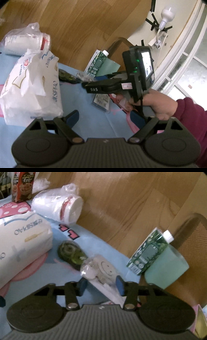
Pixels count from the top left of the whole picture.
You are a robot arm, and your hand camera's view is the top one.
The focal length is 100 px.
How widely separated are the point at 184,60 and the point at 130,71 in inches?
27.78

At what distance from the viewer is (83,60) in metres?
0.427

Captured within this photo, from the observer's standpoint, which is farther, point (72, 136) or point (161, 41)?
point (161, 41)

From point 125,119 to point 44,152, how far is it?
255mm

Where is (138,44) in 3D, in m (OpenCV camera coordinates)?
(0.190, -0.246, 0.480)

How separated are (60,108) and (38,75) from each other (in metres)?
0.050

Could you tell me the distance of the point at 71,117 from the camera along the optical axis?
0.112 metres

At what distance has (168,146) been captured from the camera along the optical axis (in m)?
0.039

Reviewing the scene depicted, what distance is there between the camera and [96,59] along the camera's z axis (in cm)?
37.7

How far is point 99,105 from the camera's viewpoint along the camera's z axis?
0.245 meters

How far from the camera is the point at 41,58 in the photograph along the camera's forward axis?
0.392 ft

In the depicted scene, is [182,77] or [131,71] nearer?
[131,71]

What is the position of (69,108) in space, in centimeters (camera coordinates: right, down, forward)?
(-7.4, 4.3, 17.7)

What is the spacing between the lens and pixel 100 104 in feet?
0.823

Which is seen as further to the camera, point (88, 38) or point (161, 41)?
point (161, 41)

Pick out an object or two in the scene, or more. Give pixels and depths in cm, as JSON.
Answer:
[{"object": "light blue cloth", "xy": [82, 105], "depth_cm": 21.1}, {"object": "flat barcoded packet", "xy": [101, 101], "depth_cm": 26.4}, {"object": "large white tissue pack", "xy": [30, 89], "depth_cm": 7.6}]

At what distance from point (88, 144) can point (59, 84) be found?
0.669 feet

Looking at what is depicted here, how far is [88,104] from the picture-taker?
0.229 m
